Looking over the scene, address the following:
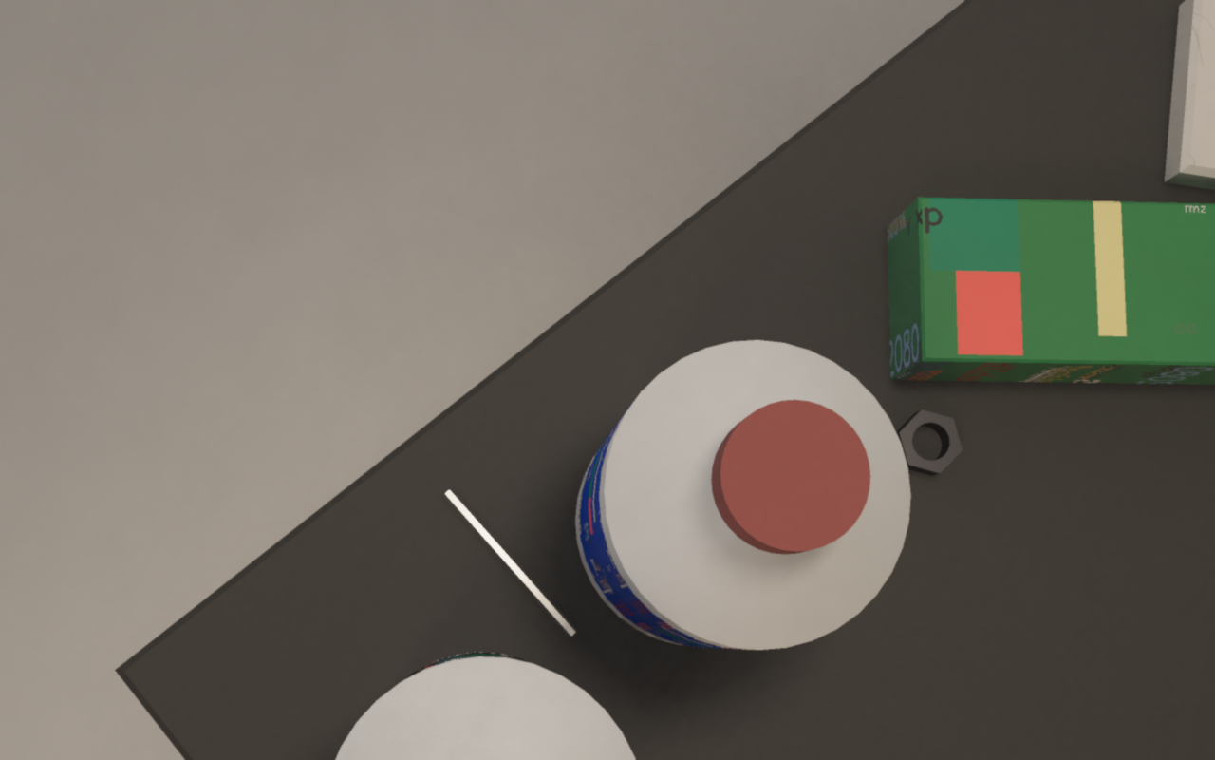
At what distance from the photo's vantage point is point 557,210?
1420mm

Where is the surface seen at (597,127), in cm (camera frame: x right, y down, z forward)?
(-0.8, -20.9, 143.3)

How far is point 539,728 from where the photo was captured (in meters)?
0.342

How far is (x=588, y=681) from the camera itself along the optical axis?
0.473 m

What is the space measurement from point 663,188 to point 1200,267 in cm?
97.8

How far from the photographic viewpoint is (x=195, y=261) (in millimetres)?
1389

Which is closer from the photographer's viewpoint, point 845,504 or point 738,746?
point 845,504

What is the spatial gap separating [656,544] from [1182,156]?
0.222m

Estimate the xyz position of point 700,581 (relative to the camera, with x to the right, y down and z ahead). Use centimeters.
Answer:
(2.0, 4.3, 36.7)

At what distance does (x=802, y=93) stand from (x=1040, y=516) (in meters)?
1.003

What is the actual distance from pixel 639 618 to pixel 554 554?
5.1 cm

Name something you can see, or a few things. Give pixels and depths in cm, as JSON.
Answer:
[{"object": "bottle", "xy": [745, 501], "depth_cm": 33.9}]

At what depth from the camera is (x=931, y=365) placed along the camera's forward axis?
1.524 ft

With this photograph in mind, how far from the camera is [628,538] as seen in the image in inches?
14.78

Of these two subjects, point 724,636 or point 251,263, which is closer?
point 724,636

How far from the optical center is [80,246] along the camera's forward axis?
1.384 metres

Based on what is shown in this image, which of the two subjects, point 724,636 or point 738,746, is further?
point 738,746

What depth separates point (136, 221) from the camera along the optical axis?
1.390m
